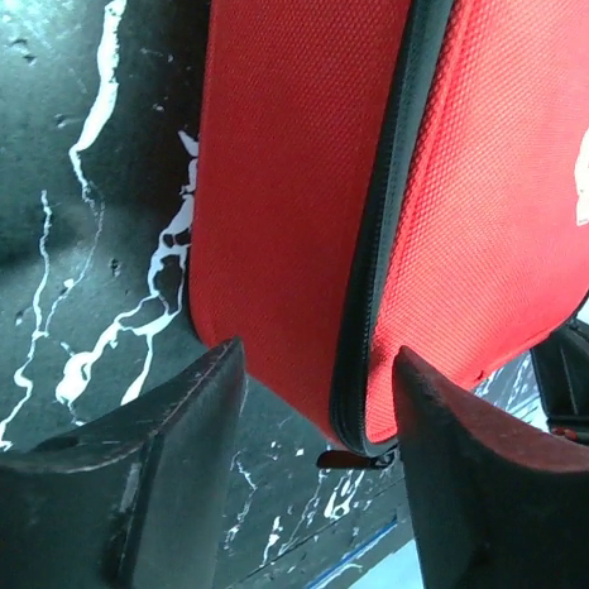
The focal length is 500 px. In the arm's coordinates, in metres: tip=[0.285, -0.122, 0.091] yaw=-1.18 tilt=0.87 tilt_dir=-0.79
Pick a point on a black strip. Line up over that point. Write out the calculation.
Black strip: at (432, 1)
Spot straight below the gripper: (314, 352)
Error right in the image: about 0.020 m
Error up in the image: about 0.091 m
Image right, in the arm's axes = (cos(yaw), sin(yaw)) = (cos(-1.18), sin(-1.18)) = (0.381, -0.925)
Image up, in the arm's axes = (-sin(yaw), cos(yaw)) = (0.925, 0.381)
Move = error right * image right + error up * image up = 0.020 * (0.381, -0.925) + 0.091 * (0.925, 0.381) = (0.092, 0.016) m
Target = tip + move = (0.285, -0.122) + (0.092, 0.016) = (0.377, -0.106) m
Distance to move = sqrt(0.092^2 + 0.016^2) = 0.093 m
Lined up before moving (within 0.02 m)? 0.093 >= 0.02, so no
